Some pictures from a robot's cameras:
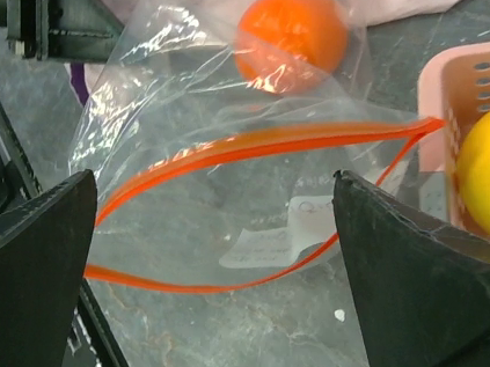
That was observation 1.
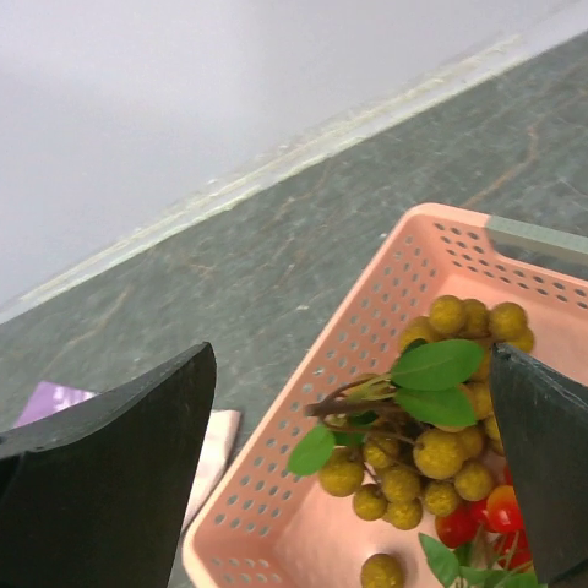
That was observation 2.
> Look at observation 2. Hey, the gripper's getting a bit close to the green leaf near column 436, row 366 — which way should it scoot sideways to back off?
left
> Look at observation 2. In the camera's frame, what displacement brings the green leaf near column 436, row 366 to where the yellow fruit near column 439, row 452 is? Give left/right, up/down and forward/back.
right 0.006 meters; down 0.051 meters; forward 0.029 meters
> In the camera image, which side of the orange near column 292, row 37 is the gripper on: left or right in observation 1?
left
